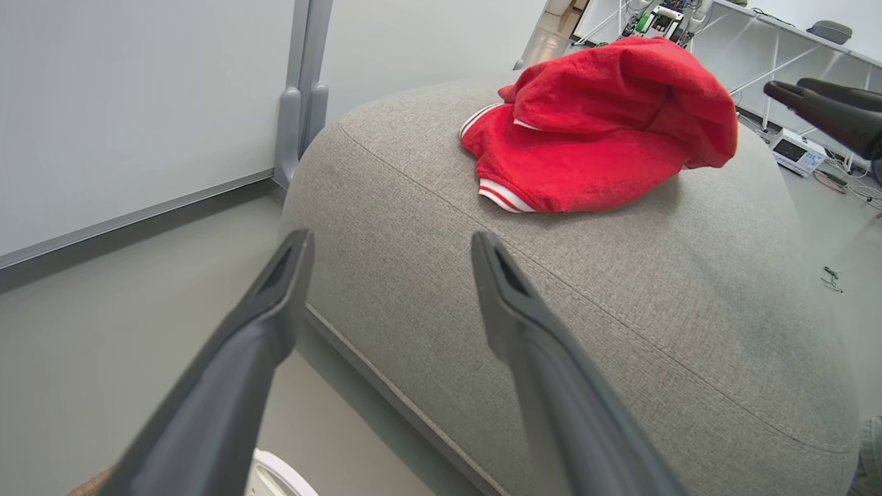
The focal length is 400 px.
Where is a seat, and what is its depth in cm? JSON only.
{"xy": [631, 306], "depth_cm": 29.4}
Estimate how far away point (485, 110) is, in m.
0.377
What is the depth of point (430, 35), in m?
0.891
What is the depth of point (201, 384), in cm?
6.5
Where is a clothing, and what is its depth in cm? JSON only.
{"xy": [598, 136], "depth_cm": 33.3}
